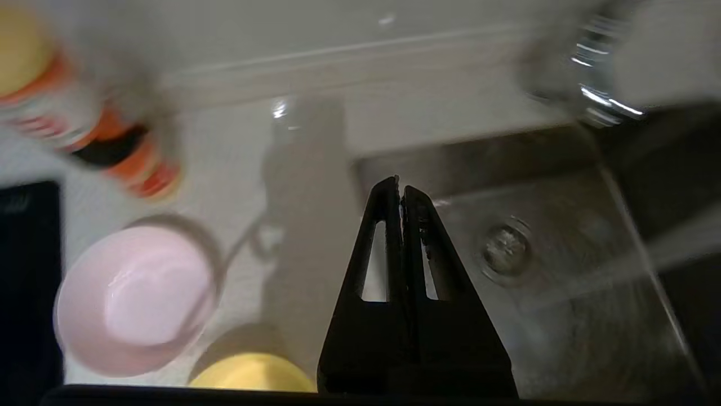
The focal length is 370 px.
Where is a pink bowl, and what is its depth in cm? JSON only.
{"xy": [135, 299], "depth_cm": 32.5}
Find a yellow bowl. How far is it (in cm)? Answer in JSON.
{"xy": [253, 375], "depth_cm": 30.9}
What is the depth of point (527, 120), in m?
0.425
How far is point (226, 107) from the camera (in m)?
0.379
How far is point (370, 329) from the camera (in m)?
0.078
